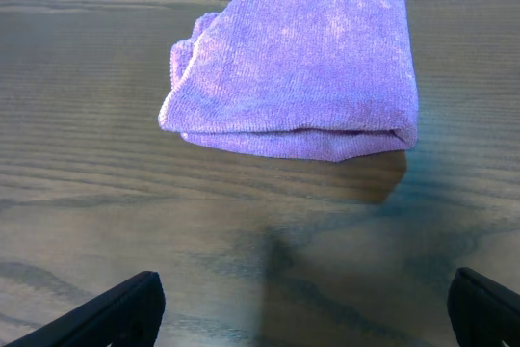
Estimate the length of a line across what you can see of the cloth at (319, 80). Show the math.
Actual size ~ 15.1 cm
Endpoints: (171, 80), (414, 80)
Size in the image = 414 - 171 = 243 px
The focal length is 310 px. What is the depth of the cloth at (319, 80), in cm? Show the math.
Depth = focal length * actual size / size in the image = 310 * 15.1 / 243 = 19.3 cm
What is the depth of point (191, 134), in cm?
19.4
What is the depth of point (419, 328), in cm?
15.4
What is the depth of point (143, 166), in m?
0.21
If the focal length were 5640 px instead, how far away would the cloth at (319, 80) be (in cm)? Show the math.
Depth = focal length * actual size / size in the image = 5640 * 15.1 / 243 = 350.5 cm
